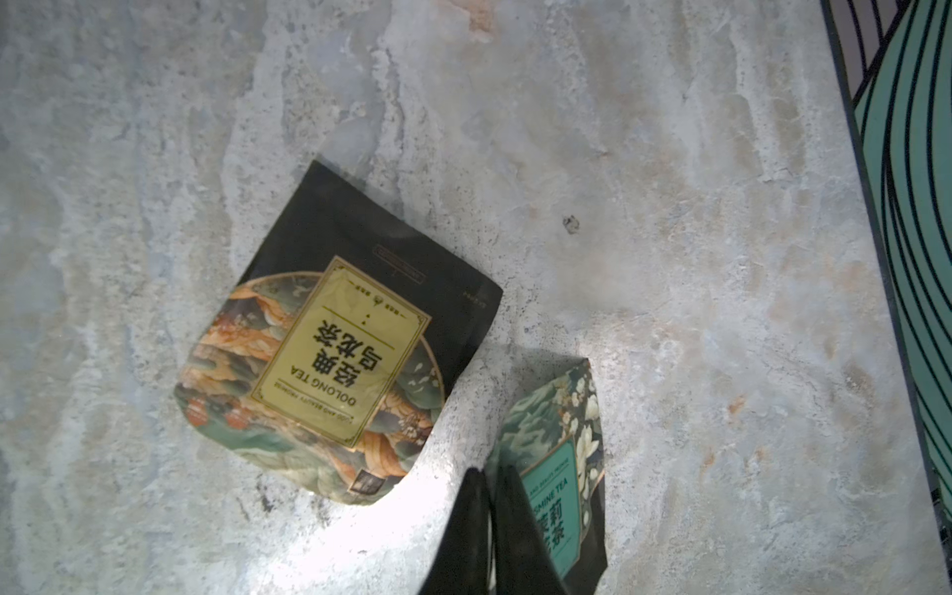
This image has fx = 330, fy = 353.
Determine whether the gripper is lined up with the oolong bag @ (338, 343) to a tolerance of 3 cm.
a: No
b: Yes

a

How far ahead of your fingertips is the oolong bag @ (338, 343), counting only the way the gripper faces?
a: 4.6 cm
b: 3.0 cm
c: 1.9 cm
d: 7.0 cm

b

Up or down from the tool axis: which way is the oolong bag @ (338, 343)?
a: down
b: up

b

